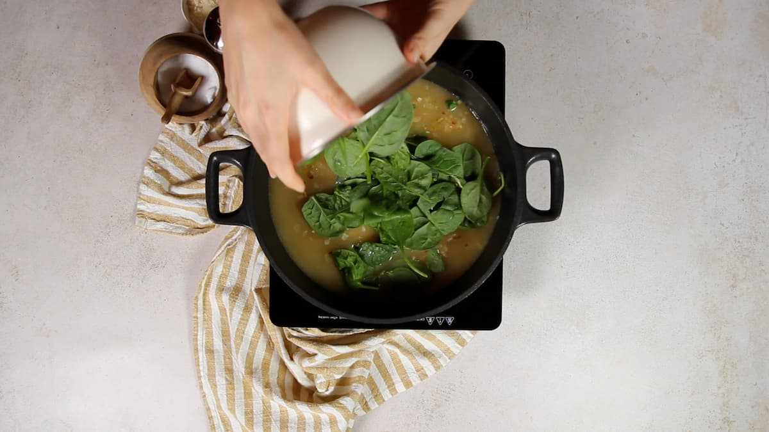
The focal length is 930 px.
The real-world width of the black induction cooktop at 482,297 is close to 28.8 centimetres.
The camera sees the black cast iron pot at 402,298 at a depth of 113.0 centimetres.
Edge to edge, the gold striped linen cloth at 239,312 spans 43.4 centimetres.
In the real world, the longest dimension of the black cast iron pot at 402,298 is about 40.9 centimetres.
